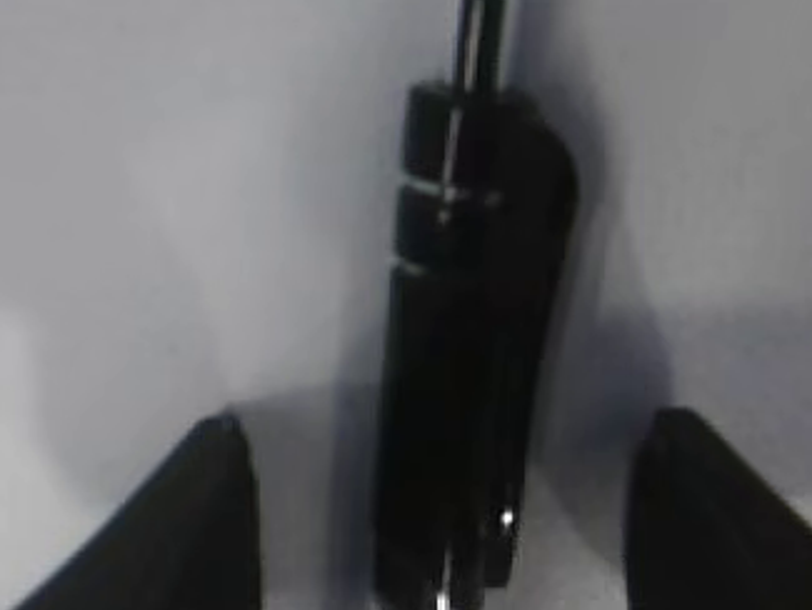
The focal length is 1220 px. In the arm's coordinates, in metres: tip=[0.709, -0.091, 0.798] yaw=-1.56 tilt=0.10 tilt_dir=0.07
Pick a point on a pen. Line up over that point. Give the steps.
Pen: pixel (485, 203)
Where the gripper would land: (438, 448)
Gap right in the image ≈ 0.004 m
Gap up in the image ≈ 0.029 m
Image right, in the arm's axes = (cos(yaw), sin(yaw)) = (cos(-1.56), sin(-1.56)) = (0.011, -1.000)
Image up, in the arm's axes = (-sin(yaw), cos(yaw)) = (1.000, 0.011)
Move = gap right * image right + gap up * image up = 0.004 * (0.011, -1.000) + 0.029 * (1.000, 0.011) = (0.029, -0.004) m
New position = tip + move = (0.709, -0.091) + (0.029, -0.004) = (0.738, -0.095) m
Length of the move = sqrt(0.029^2 + (-0.004)^2) = 0.029 m
Lined up before the move (within 0.02 m)? 0.029 >= 0.02, so no
